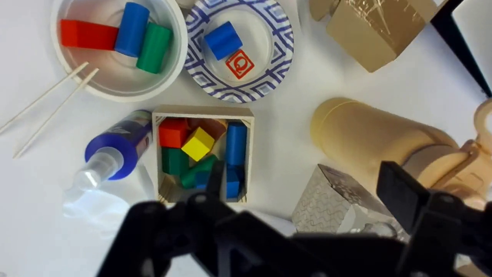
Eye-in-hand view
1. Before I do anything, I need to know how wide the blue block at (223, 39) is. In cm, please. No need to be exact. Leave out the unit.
4
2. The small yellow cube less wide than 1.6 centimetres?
Nope.
